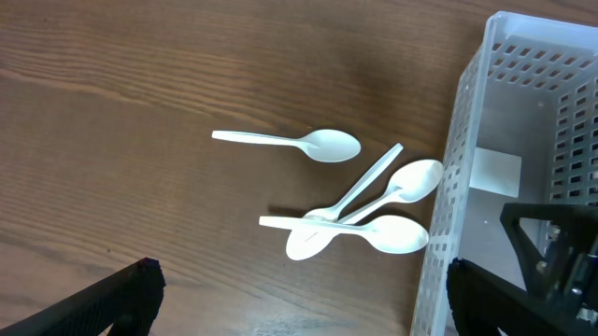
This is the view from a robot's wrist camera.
Prompt: Placing a thin print of this photo face down on a lightbox and looking down through the paper, which side would the white basket near column 526, row 108 appear on: left or right?
Response: left

Prompt: Starting at the middle of the photo, does the path to the white basket near column 526, row 108 head towards or away from the right border?
Response: towards

